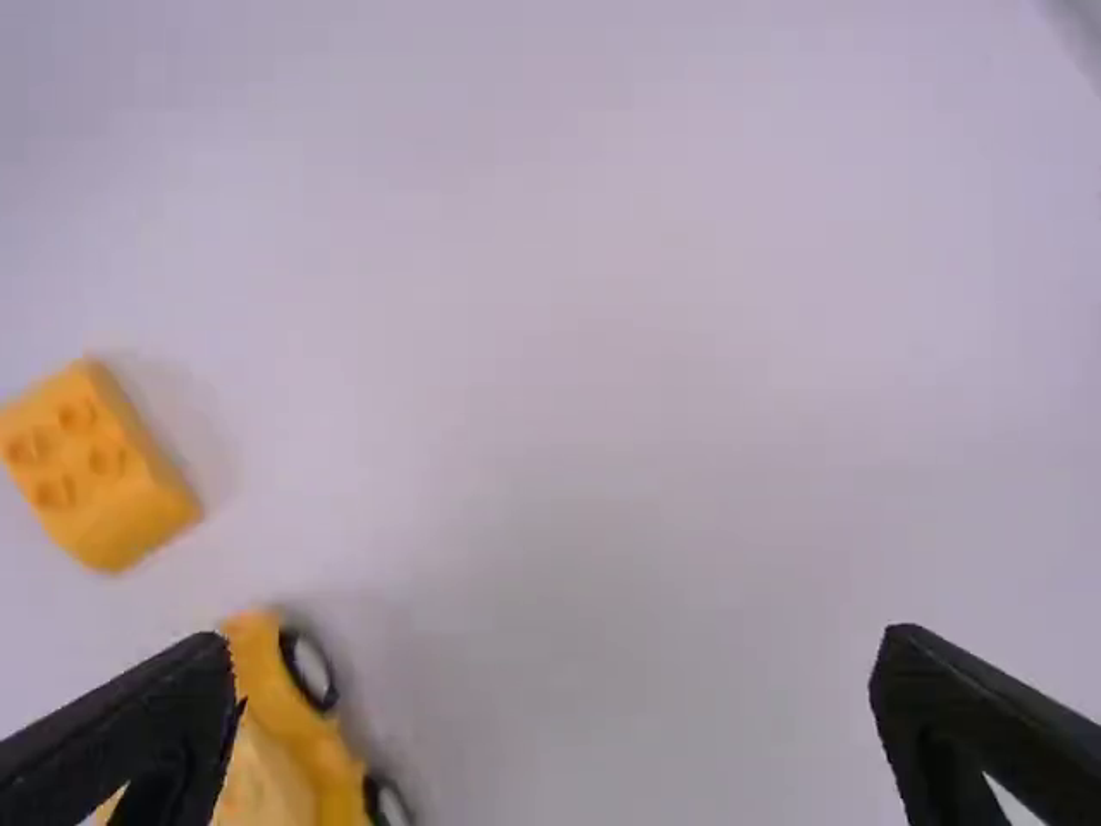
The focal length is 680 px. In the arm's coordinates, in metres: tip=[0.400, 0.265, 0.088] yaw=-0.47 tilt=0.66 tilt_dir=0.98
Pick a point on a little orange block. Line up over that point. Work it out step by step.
Little orange block: pixel (104, 474)
Going straight down, the gripper lands at: (525, 607)
Error right in the picture ≈ -0.121 m
Error up in the picture ≈ 0.039 m
Picture right, in the arm's axes = (cos(yaw), sin(yaw)) = (cos(-0.47), sin(-0.47)) = (0.892, -0.453)
Picture up, in the arm's axes = (-sin(yaw), cos(yaw)) = (0.453, 0.892)
Move = error right × picture right + error up × picture up = -0.121 × (0.892, -0.453) + 0.039 × (0.453, 0.892) = (-0.090, 0.090) m
New position = tip + move = (0.400, 0.265) + (-0.090, 0.090) = (0.310, 0.355) m
Length of the move = √((-0.090)² + 0.090²) = 0.127 m
Lined up already (within 0.02 m)? 0.127 ≥ 0.02, so no
